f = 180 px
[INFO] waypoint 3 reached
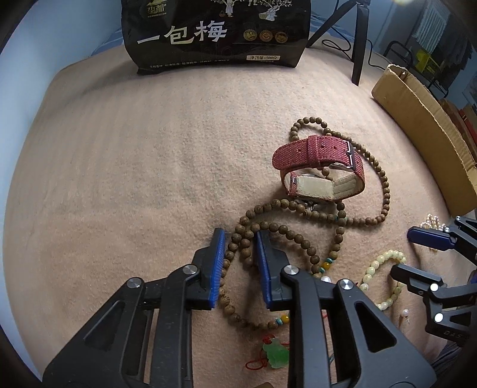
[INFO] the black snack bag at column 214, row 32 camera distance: 15.9 cm
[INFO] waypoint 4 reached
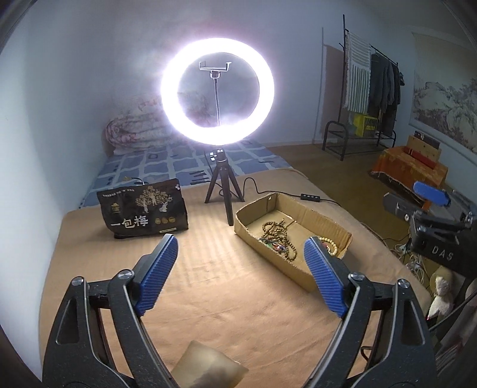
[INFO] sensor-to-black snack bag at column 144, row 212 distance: 42.3 cm
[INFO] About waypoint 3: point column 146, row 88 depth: 17.4 cm
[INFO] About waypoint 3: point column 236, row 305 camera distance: 9.8 cm
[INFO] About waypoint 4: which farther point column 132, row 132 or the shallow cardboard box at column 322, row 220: Point column 132, row 132
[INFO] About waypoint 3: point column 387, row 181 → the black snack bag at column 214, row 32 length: 25.6 cm
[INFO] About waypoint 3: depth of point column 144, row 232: 11.1 cm
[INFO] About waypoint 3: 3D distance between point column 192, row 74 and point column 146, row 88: 5.9 cm
